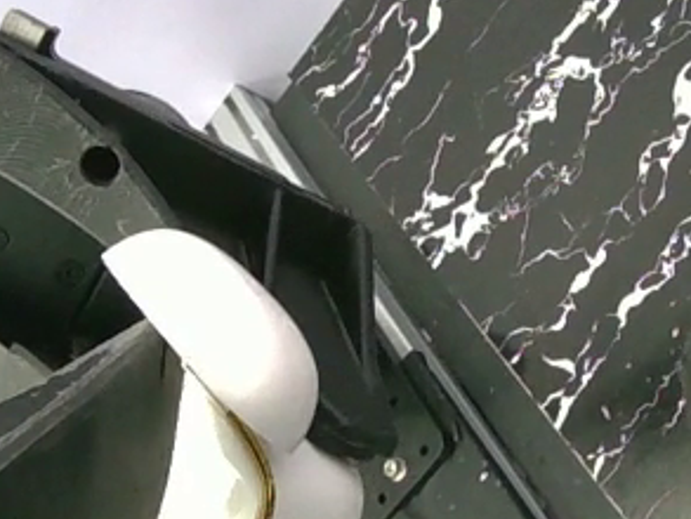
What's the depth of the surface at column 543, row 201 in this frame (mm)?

530mm.

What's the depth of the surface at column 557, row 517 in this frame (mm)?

472mm.

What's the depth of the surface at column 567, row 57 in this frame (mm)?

548mm.

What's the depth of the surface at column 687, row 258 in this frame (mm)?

454mm.

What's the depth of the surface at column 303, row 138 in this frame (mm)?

717mm.

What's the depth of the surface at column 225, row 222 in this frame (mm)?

217mm.

